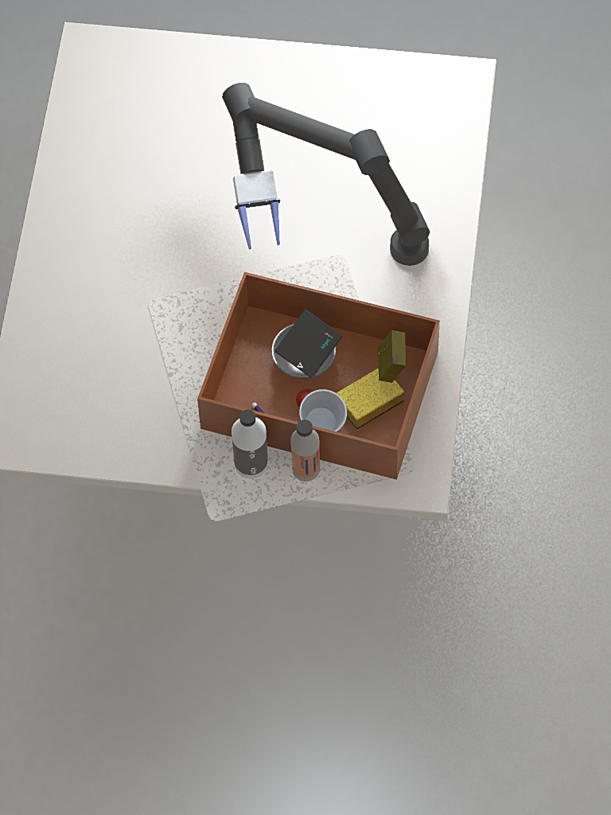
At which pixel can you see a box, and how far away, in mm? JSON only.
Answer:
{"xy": [391, 356], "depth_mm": 5254}

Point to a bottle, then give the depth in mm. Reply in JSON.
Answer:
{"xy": [250, 446], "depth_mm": 5147}

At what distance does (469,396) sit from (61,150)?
118.9cm

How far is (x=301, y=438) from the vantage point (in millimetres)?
5134

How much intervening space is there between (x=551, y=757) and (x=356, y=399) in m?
1.020

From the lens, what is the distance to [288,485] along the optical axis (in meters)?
5.253

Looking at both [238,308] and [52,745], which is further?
[52,745]

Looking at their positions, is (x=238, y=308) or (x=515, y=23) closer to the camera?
(x=238, y=308)

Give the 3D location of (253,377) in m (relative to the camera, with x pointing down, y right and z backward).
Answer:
(-0.059, -0.103, -5.369)

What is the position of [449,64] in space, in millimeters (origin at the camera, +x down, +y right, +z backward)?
(-725, 306, -5740)

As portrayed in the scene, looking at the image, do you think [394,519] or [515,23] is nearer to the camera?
[394,519]

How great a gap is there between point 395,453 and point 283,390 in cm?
31.2

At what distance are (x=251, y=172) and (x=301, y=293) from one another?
0.259 m

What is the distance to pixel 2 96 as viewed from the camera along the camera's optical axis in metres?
6.694

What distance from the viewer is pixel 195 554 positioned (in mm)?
6069

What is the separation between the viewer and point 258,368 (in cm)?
538.0

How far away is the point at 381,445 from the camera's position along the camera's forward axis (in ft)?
16.917

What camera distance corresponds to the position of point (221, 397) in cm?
534.8

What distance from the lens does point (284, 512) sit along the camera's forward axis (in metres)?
6.117
